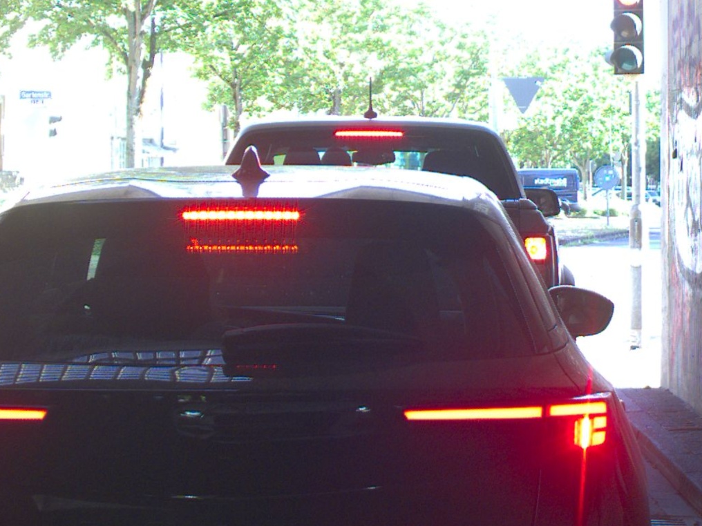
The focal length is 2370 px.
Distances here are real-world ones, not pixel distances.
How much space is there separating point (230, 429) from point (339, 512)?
0.27 m

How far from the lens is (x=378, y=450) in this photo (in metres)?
4.62

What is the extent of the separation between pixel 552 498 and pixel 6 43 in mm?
55310

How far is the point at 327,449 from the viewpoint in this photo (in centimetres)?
467

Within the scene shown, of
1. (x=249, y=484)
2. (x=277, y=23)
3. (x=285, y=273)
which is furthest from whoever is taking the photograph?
(x=277, y=23)

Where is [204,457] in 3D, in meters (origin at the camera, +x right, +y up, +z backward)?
(-0.29, -0.38, -4.69)

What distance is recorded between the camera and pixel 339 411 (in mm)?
4626

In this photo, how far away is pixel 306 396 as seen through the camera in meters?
4.66

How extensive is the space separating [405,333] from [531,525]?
1.63ft

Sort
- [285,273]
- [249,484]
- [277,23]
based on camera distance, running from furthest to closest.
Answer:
1. [277,23]
2. [285,273]
3. [249,484]

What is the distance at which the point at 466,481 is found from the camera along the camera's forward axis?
459 cm

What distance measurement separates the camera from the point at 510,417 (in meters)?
4.72

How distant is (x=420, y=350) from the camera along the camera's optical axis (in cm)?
493

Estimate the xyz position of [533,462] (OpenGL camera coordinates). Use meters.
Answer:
(0.36, -0.39, -4.67)

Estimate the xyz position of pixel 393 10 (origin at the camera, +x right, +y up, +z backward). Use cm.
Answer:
(141, 832, -7823)

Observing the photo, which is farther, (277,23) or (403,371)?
(277,23)

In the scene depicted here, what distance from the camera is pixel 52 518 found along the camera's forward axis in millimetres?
4614

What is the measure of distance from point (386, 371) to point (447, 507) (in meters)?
0.33

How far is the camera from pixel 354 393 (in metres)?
4.69

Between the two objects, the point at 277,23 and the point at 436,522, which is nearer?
the point at 436,522

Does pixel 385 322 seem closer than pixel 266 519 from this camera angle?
No

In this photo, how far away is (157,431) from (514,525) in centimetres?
74

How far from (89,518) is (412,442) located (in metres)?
0.64
